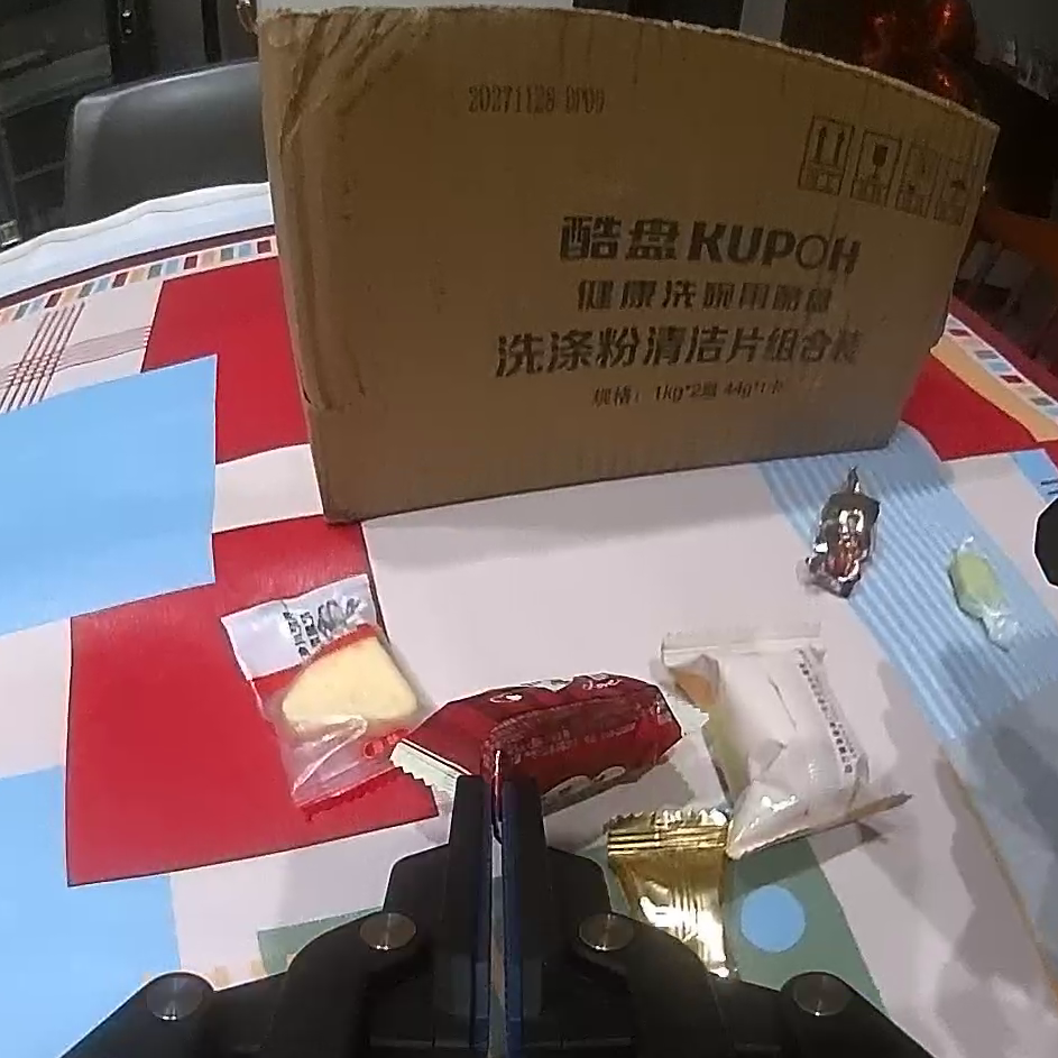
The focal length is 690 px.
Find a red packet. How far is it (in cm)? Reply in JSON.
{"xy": [549, 745], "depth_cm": 12.8}
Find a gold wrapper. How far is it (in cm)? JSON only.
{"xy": [672, 880], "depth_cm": 14.1}
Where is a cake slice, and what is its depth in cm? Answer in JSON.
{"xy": [336, 700], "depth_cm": 16.6}
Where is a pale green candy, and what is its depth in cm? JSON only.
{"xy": [981, 594], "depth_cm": 20.2}
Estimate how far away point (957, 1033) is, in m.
0.12
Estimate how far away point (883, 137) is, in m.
0.14
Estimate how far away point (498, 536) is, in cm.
21.3
